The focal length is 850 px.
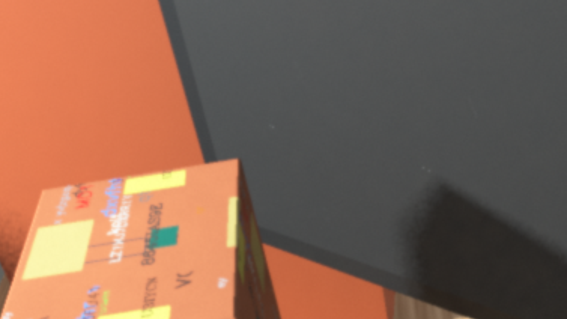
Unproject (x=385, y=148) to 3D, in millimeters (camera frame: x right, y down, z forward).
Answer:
(36, -4, 297)

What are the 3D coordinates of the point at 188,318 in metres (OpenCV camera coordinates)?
(-0.023, 0.039, 0.218)

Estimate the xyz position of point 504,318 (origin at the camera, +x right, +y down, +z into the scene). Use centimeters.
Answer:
(8.2, 5.8, 31.3)

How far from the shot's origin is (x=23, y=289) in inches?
9.36

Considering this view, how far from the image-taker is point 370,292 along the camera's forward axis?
17.12 inches

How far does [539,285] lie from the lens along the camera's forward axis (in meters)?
0.29

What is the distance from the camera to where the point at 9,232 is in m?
0.45

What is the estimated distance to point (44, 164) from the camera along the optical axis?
41.6 centimetres

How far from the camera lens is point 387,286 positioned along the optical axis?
1.131ft

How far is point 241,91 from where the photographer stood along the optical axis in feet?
1.07

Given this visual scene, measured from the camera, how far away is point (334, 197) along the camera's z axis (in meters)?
0.33

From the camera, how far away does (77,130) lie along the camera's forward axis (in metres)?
0.40
